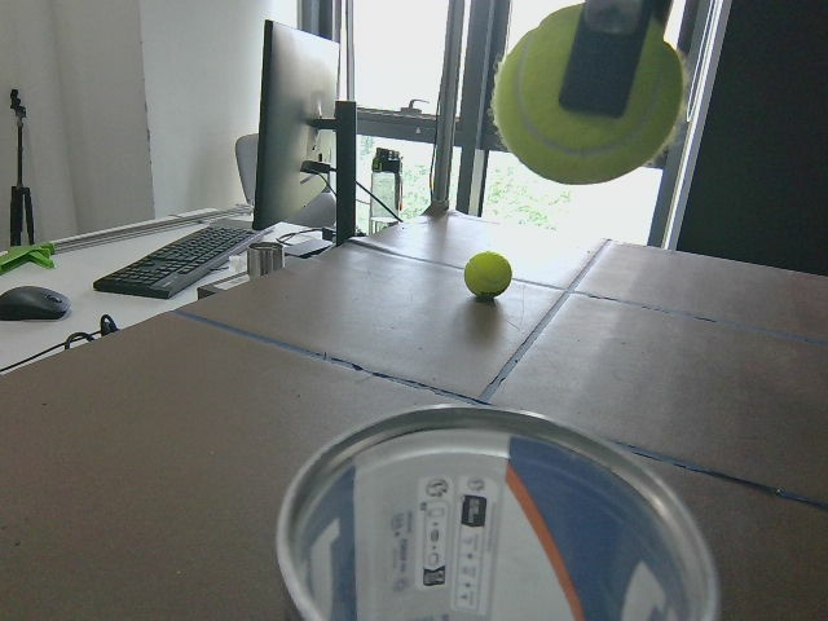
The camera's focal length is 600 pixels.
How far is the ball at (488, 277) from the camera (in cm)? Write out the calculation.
Real size ≈ 6.5 cm
Opposite edges: (488, 251), (488, 298)
Size in the image = 298 − 251 = 47 px
Distance from the camera = focal length × real size ÷ size in the image = 600 × 6.5 ÷ 47 = 83.0 cm
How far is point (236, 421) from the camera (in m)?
0.518
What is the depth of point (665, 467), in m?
0.498
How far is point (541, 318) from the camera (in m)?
0.799
